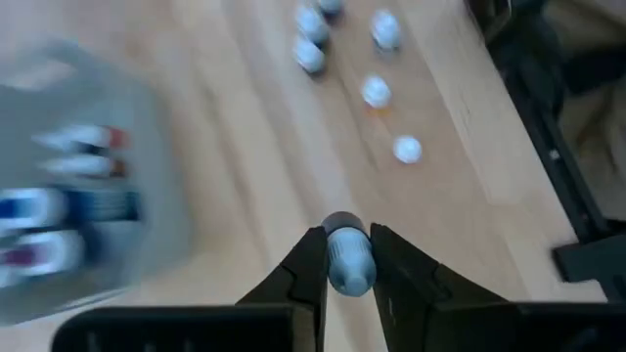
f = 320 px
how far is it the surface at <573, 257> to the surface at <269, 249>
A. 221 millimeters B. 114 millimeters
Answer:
A
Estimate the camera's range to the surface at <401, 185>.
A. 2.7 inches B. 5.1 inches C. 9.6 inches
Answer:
C
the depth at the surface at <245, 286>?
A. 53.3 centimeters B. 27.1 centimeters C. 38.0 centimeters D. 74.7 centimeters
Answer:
B
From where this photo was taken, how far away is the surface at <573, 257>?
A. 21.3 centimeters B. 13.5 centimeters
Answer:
A
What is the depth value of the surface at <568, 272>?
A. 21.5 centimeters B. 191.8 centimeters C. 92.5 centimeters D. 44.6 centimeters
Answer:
A
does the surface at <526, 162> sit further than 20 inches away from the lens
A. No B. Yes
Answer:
A
